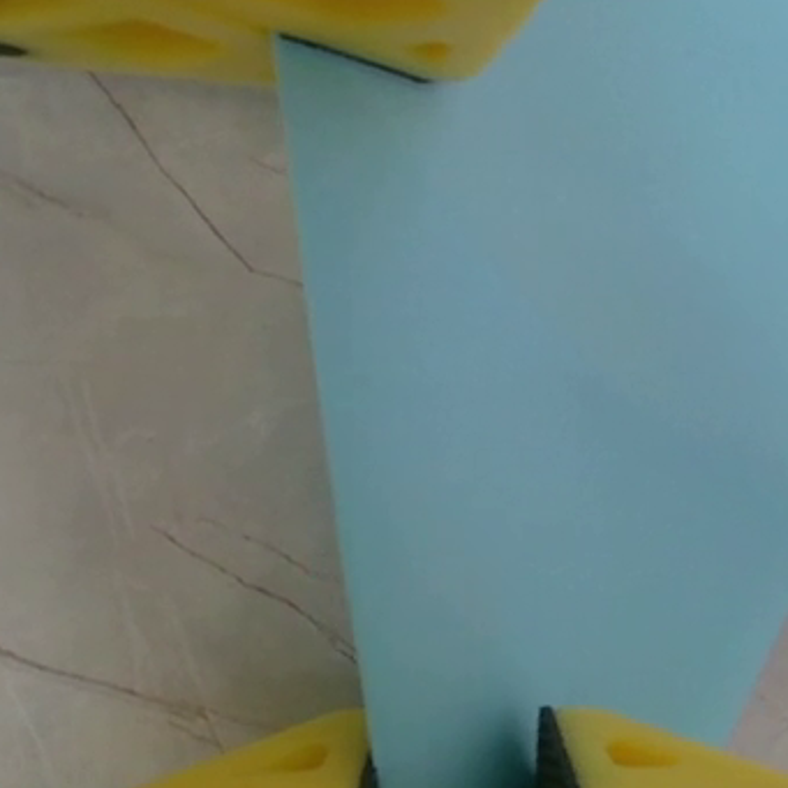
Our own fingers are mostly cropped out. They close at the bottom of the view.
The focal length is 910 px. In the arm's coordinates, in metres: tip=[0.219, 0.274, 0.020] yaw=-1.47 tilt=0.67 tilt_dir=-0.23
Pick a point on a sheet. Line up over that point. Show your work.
Sheet: at (650, 294)
Where the gripper would land: (457, 747)
Offset right in the picture ≈ 0.024 m
Offset up in the picture ≈ 0.052 m
Picture right, in the arm's axes = (cos(yaw), sin(yaw)) = (cos(-1.47), sin(-1.47)) = (0.101, -0.995)
Picture up, in the arm's axes = (-sin(yaw), cos(yaw)) = (0.995, 0.101)
Move = offset right × picture right + offset up × picture up = 0.024 × (0.101, -0.995) + 0.052 × (0.995, 0.101) = (0.054, -0.019) m
New position = tip + move = (0.219, 0.274) + (0.054, -0.019) = (0.273, 0.255) m
Length of the move = √(0.054² + (-0.019)²) = 0.057 m
Lined up before the move (within 0.02 m)? 0.057 ≥ 0.02, so no
